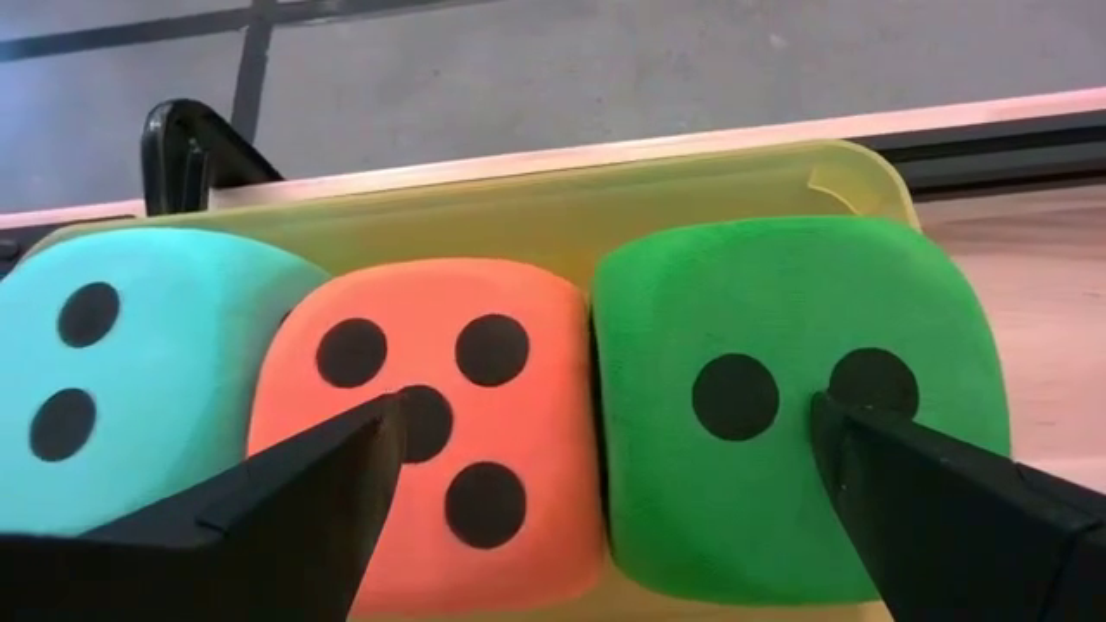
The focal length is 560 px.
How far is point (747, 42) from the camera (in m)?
1.102
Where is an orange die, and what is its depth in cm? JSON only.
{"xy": [458, 330], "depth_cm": 12.1}
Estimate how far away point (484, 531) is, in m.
0.107
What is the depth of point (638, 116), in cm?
110.3
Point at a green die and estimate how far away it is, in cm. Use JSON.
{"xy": [773, 310], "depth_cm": 11.0}
